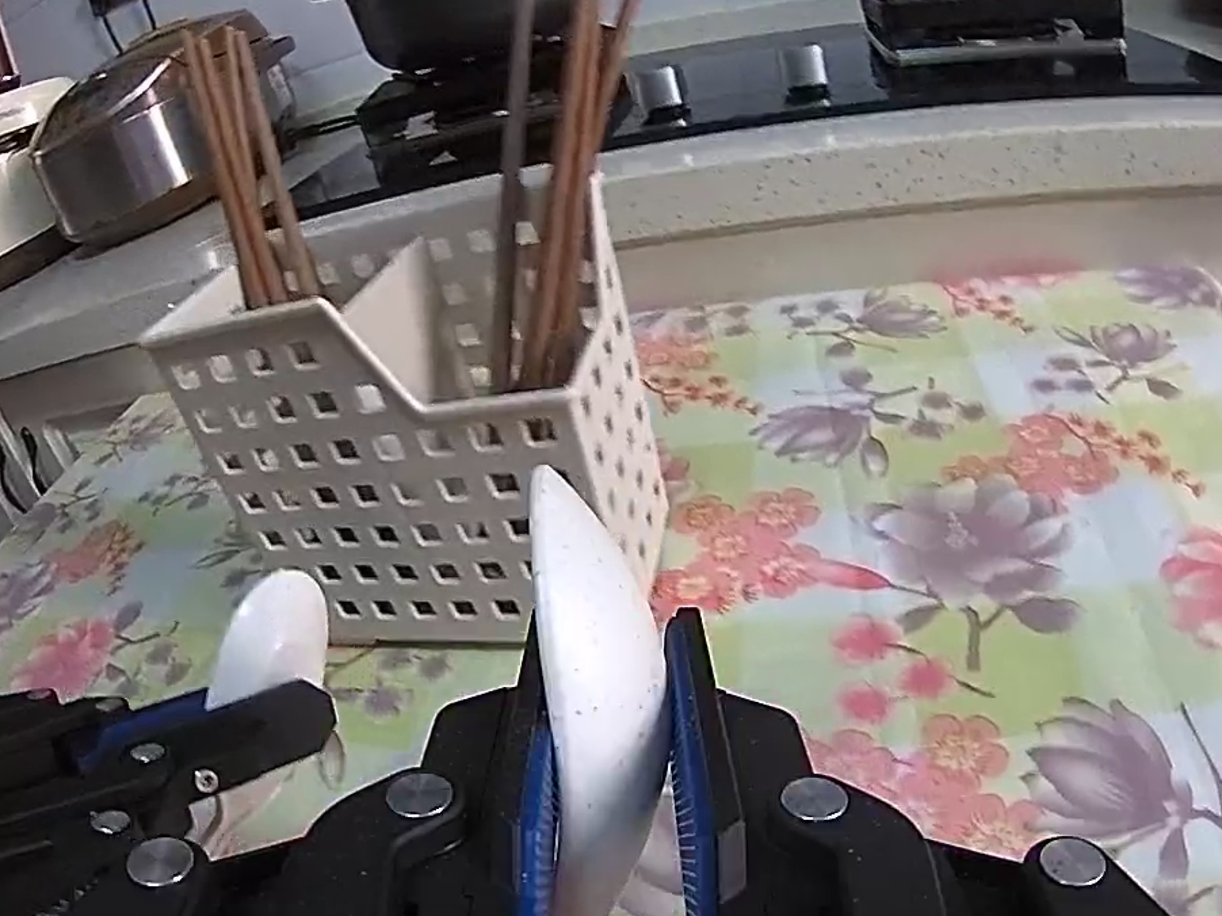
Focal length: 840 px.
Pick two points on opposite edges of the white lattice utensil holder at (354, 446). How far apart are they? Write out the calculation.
Actual size ≈ 16.2 cm
Opposite edges: (359, 228), (472, 641)
Apparent size = √((472 − 359)² + (641 − 228)²) = 428 px
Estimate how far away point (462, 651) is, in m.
0.31
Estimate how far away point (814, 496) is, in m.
0.34
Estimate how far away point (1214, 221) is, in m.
0.42
